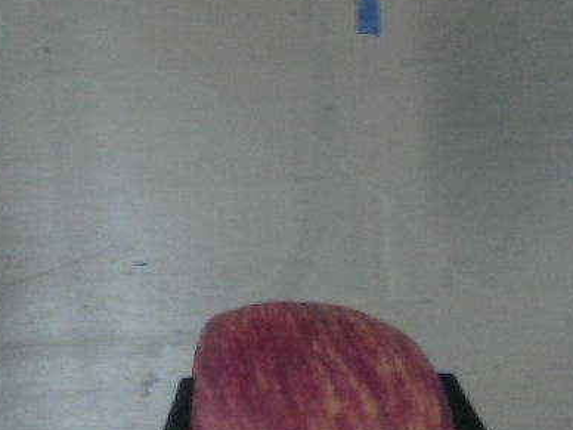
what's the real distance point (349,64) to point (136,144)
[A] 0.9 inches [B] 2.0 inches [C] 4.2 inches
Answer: C
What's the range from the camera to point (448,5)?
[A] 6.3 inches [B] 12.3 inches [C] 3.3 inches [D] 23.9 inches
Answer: B
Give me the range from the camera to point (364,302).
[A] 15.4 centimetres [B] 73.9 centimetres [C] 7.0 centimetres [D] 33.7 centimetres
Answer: D
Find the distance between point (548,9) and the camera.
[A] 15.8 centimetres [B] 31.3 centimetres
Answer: B
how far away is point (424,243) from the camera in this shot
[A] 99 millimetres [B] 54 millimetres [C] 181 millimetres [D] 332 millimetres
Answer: D
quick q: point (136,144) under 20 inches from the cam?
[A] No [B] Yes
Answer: B
